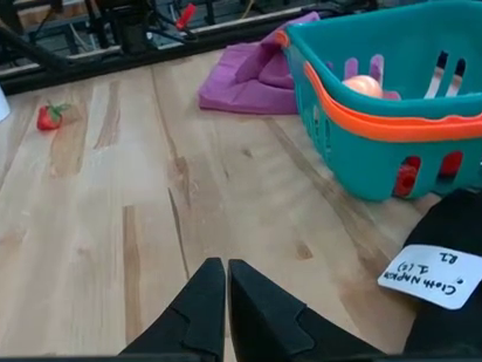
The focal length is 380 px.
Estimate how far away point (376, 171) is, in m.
0.266
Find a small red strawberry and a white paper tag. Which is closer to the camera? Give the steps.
Small red strawberry: pixel (50, 111), depth ≈ 51.1 cm
White paper tag: pixel (435, 273), depth ≈ 20.9 cm
Comparison: 20.9 < 51.1
Answer: white paper tag
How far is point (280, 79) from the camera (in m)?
0.463
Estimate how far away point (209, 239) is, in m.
0.291
